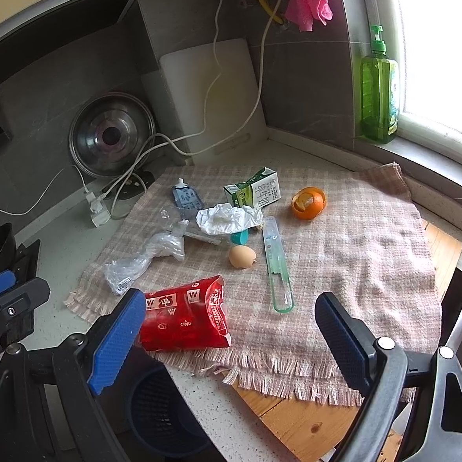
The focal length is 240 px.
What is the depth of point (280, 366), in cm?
25.1
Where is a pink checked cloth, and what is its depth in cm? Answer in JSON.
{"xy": [355, 258], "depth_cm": 33.2}
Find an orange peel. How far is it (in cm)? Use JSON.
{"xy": [308, 203], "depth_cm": 42.0}
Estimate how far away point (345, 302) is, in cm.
28.4
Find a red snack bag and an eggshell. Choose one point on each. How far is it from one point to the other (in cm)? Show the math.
Red snack bag: at (186, 315), depth ~ 28.7 cm
Eggshell: at (241, 257), depth ~ 38.6 cm
Difference in the image plane ~ 9.7 cm
Depth difference = 38.6 - 28.7 = 9.9 cm
Total distance = sqrt(difference in the image plane**2 + depth difference**2) = sqrt(9.7**2 + 9.9**2) = 13.9 cm
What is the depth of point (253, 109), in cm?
69.4
